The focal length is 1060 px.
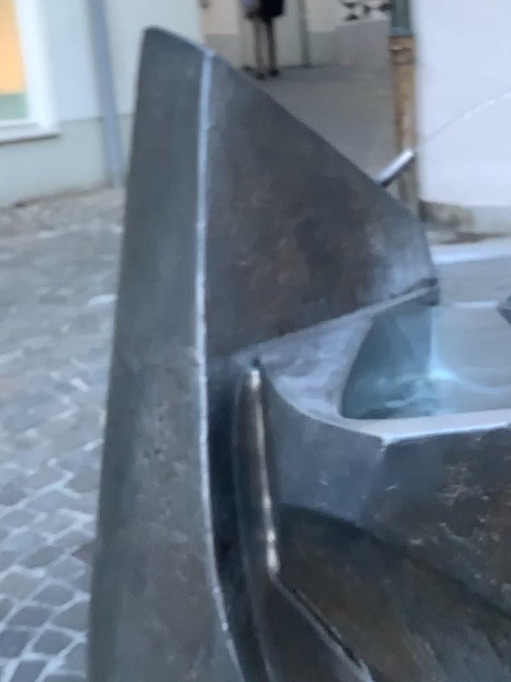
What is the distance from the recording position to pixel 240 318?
1366mm

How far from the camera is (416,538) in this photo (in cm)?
103

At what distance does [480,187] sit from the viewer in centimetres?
475

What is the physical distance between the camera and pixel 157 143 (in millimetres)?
1334

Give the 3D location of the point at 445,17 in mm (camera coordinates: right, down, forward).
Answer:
(865, -1475, 4711)

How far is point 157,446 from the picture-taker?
1321mm

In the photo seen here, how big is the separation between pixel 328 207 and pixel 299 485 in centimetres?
51

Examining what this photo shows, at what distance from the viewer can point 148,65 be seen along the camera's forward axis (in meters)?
1.37

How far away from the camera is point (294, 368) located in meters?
1.31

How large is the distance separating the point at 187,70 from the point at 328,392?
1.47ft

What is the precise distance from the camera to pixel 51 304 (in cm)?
428

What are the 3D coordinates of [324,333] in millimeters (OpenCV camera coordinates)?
(91, -10, 1415)

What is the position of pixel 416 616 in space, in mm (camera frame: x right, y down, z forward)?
(173, 294, 1148)

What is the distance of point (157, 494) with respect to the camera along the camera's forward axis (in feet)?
4.31

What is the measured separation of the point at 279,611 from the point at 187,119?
0.64 meters
